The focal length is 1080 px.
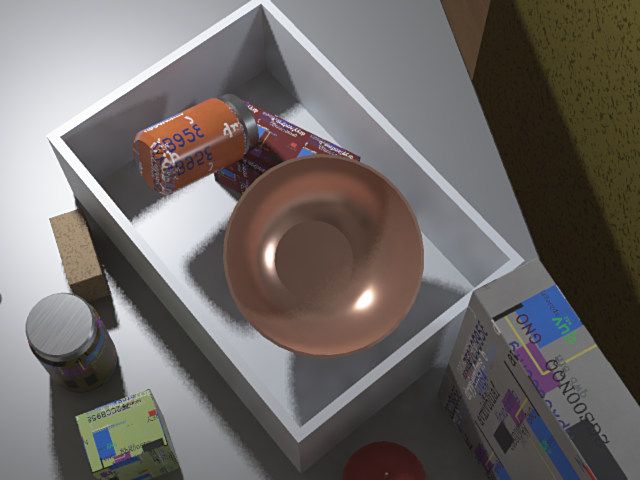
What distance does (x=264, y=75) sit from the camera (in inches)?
46.54

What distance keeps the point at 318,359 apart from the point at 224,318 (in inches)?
4.03

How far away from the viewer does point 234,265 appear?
38.68 inches

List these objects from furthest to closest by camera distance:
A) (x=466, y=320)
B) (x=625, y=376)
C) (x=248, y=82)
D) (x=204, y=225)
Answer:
1. (x=625, y=376)
2. (x=248, y=82)
3. (x=204, y=225)
4. (x=466, y=320)

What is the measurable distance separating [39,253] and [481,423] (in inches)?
18.88

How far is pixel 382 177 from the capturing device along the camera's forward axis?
99.5cm

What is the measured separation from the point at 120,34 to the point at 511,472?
648 millimetres

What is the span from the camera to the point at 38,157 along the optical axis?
45.04 inches

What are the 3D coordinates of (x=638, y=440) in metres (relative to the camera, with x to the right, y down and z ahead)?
(0.219, 0.138, 0.742)

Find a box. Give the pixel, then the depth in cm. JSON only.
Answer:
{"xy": [128, 439], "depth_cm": 92.7}

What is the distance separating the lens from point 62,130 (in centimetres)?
101.9

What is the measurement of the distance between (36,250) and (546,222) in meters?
0.779

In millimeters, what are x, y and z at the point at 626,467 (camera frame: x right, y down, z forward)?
(209, 155, 734)

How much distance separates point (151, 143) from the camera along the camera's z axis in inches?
38.24

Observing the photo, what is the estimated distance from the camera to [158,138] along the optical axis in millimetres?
971

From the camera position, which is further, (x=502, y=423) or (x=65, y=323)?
(x=65, y=323)

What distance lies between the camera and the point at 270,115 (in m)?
1.079

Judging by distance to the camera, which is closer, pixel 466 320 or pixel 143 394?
pixel 466 320
